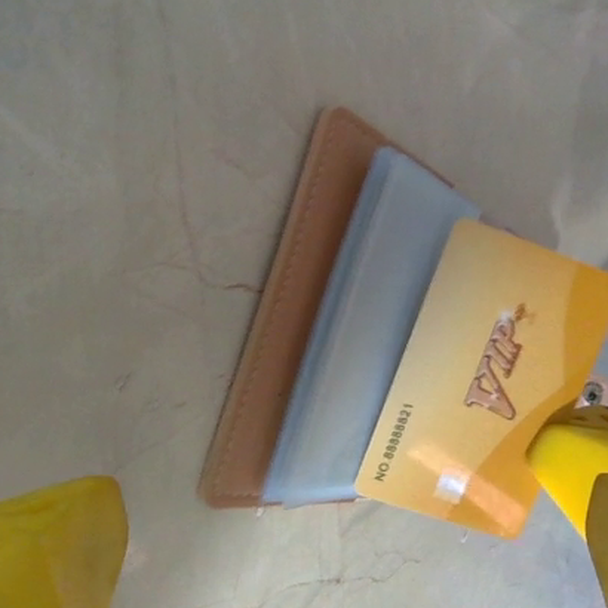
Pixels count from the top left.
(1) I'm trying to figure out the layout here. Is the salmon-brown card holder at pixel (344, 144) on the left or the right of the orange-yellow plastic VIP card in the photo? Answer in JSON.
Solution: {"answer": "left"}
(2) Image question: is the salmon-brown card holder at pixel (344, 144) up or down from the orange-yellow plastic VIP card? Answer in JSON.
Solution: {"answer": "up"}
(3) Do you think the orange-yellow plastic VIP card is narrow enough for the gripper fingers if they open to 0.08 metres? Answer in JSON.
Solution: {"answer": true}
